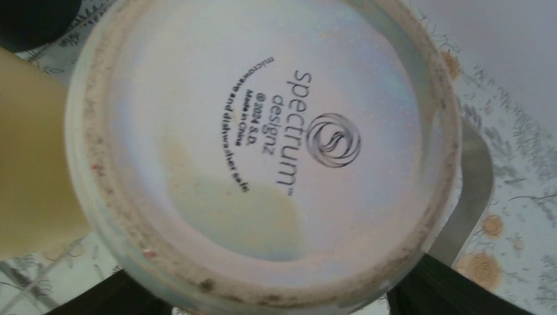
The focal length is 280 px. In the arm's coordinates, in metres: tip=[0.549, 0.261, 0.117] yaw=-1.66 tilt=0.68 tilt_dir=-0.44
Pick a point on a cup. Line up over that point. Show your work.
Cup: pixel (263, 132)
Where the gripper would land: (285, 260)
Gap right in the image ≈ -0.014 m
Gap up in the image ≈ 0.033 m
Image right, in the arm's axes = (cos(yaw), sin(yaw)) = (cos(-1.66), sin(-1.66)) = (-0.089, -0.996)
Image up, in the arm's axes = (-sin(yaw), cos(yaw)) = (0.996, -0.089)
Move = gap right · image right + gap up · image up = -0.014 · (-0.089, -0.996) + 0.033 · (0.996, -0.089) = (0.034, 0.011) m
Target = tip + move = (0.549, 0.261) + (0.034, 0.011) = (0.583, 0.272) m
Distance to move = √(0.034² + 0.011²) = 0.036 m
Lined up before the move (within 0.02 m)? 0.036 ≥ 0.02, so no
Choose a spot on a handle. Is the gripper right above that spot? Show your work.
Handle: pixel (476, 163)
Where the gripper would land: (285, 260)
Gap right in the image ≈ 0.072 m
Gap up in the image ≈ 0.034 m
Image right, in the arm's axes = (cos(yaw), sin(yaw)) = (cos(-1.66), sin(-1.66)) = (-0.089, -0.996)
Image up, in the arm's axes = (-sin(yaw), cos(yaw)) = (0.996, -0.089)
Move = gap right · image right + gap up · image up = 0.072 · (-0.089, -0.996) + 0.034 · (0.996, -0.089) = (0.027, -0.075) m
Target = tip + move = (0.549, 0.261) + (0.027, -0.075) = (0.576, 0.186) m
Distance to move = √(0.027² + (-0.075)²) = 0.080 m
Lined up (within 0.02 m)? 0.080 ≥ 0.02, so no
